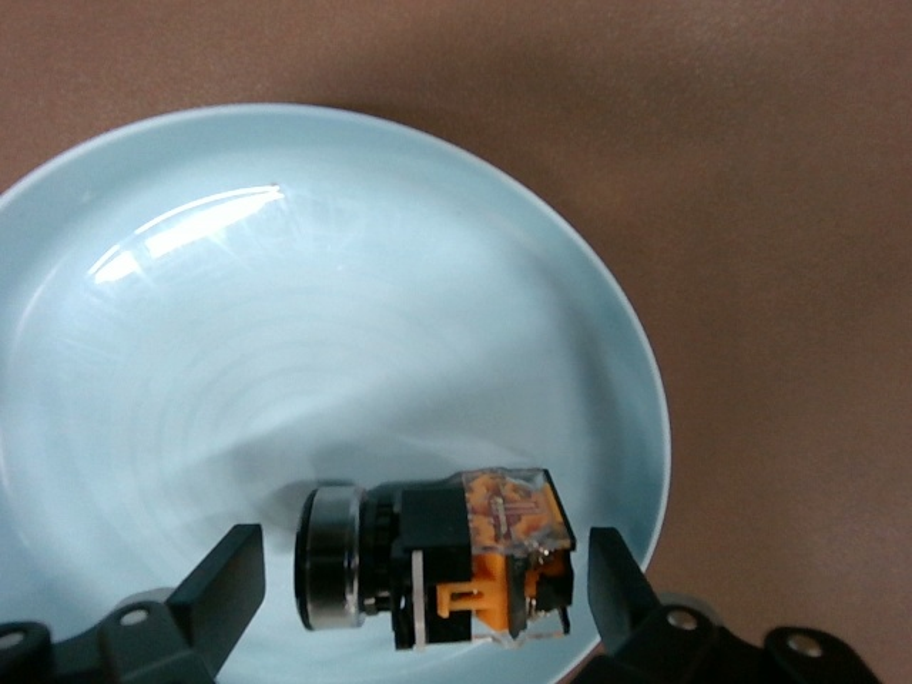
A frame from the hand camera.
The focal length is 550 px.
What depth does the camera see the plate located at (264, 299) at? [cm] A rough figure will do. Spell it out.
thirteen centimetres

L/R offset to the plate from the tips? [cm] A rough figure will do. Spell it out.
left by four centimetres

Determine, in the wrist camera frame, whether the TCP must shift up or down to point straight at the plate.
up

